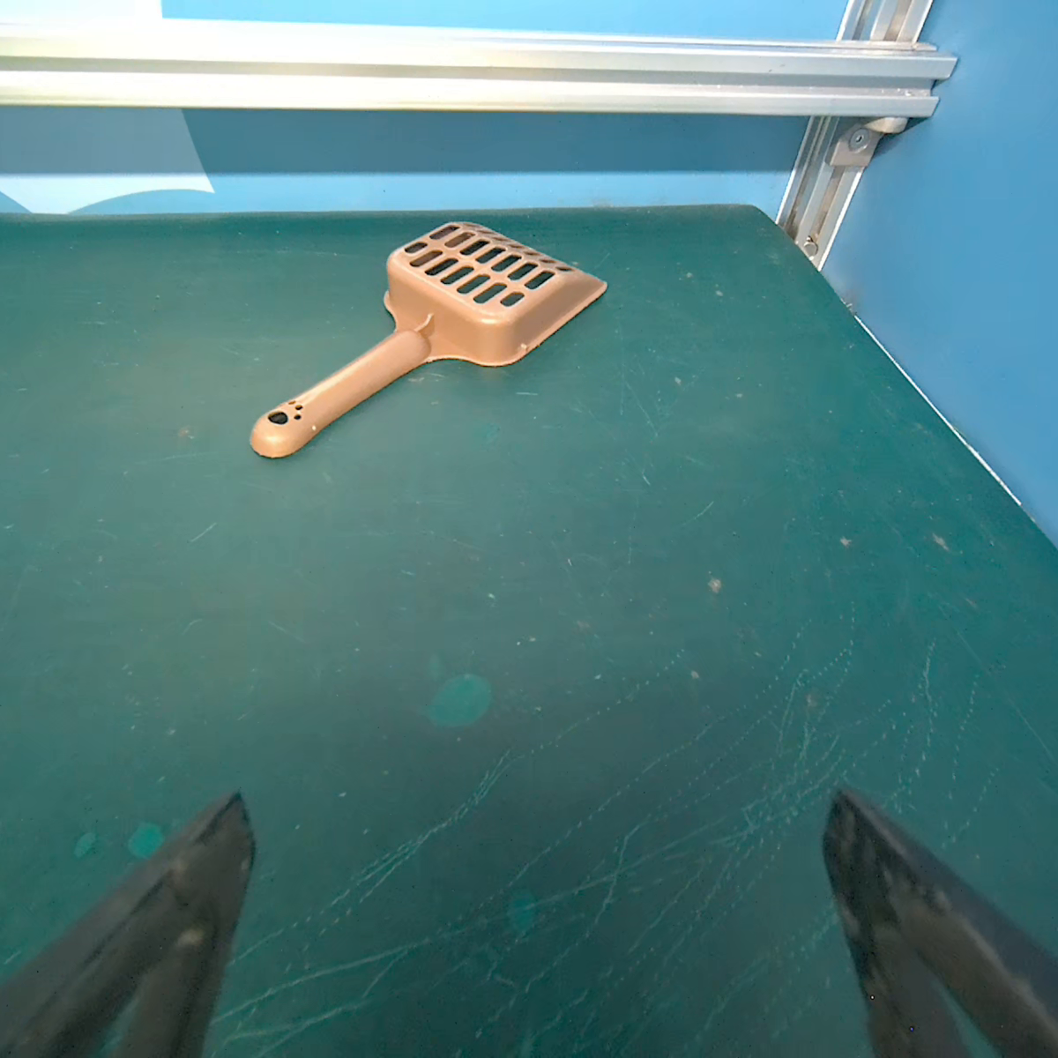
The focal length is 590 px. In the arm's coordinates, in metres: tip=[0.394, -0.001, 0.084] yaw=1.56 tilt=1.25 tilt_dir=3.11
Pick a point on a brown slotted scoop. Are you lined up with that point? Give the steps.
Brown slotted scoop: pixel (479, 299)
Where the gripper would land if it went straight down: (525, 957)
Offset right in the image ≈ -0.027 m
Offset up in the image ≈ 0.256 m
Image right, in the arm's axes = (cos(yaw), sin(yaw)) = (cos(1.56), sin(1.56)) = (0.011, 1.000)
Image up, in the arm's axes = (-sin(yaw), cos(yaw)) = (-1.000, 0.011)
Move = offset right * image right + offset up * image up = -0.027 * (0.011, 1.000) + 0.256 * (-1.000, 0.011) = (-0.256, -0.024) m
Target = tip + move = (0.394, -0.001) + (-0.256, -0.024) = (0.138, -0.025) m
Length of the move = sqrt((-0.256)^2 + (-0.024)^2) = 0.257 m
Lined up (within 0.02 m)? 0.257 >= 0.02, so no
